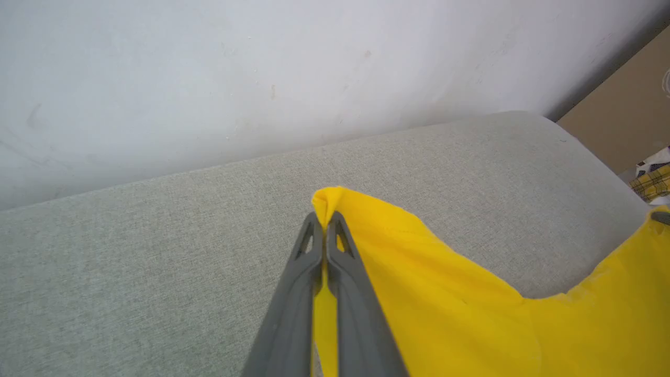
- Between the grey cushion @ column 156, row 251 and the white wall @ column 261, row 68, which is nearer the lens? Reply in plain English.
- Of the grey cushion @ column 156, row 251 and the white wall @ column 261, row 68, the one nearer the lens is the grey cushion.
